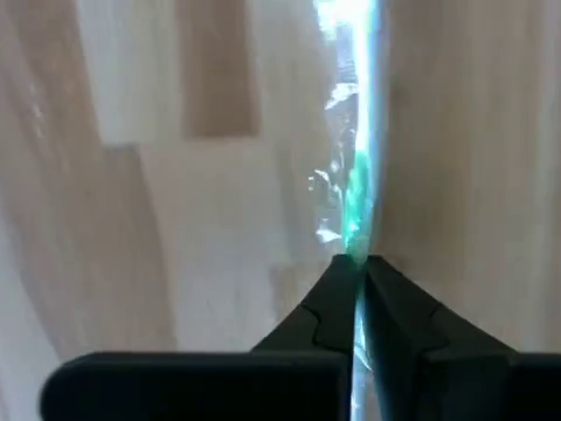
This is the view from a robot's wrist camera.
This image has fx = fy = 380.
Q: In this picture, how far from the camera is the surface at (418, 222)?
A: 0.113 metres
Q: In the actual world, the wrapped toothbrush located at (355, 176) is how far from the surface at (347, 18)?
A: 0.043 metres
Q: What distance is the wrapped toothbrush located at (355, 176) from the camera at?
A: 0.110 metres
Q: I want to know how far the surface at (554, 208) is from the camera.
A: 0.110 metres
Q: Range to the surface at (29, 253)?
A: 0.117 metres
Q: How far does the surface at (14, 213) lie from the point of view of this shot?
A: 0.115 metres
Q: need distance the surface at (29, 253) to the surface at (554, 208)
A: 0.160 metres
